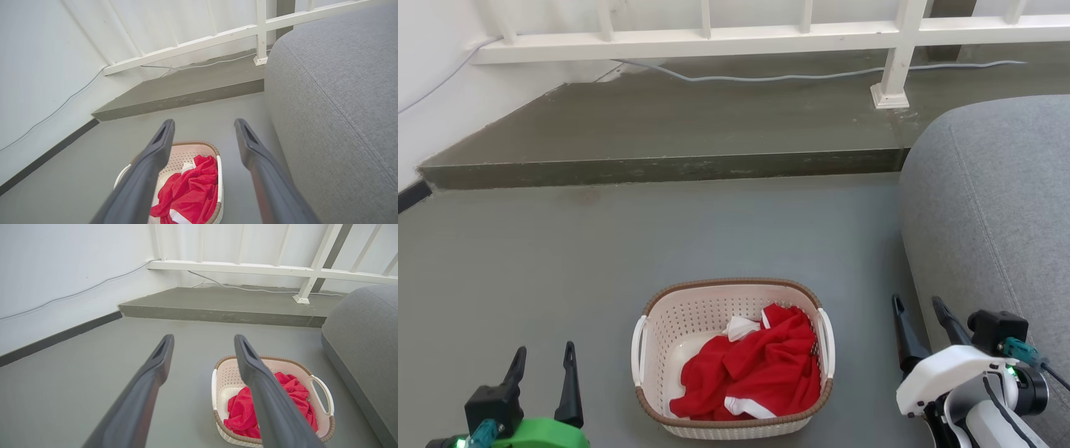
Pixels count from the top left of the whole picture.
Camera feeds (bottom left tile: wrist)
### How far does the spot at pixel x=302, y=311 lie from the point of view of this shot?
roughly 79.0 cm

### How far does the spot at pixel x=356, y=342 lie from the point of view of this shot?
roughly 45.2 cm

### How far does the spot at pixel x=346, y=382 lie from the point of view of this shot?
roughly 50.1 cm

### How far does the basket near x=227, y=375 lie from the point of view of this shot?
roughly 50.3 cm

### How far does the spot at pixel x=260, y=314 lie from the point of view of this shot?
roughly 77.5 cm

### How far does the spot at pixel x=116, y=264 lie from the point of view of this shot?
roughly 68.8 cm

